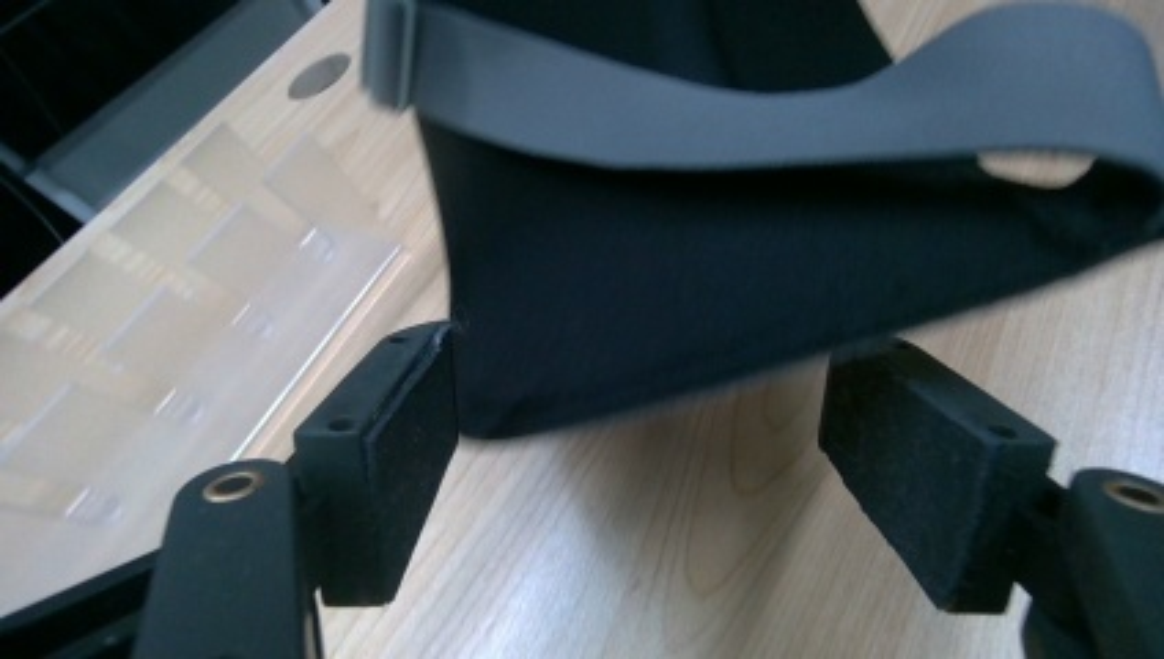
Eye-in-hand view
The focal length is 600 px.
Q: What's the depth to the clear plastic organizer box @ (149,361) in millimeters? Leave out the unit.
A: 195
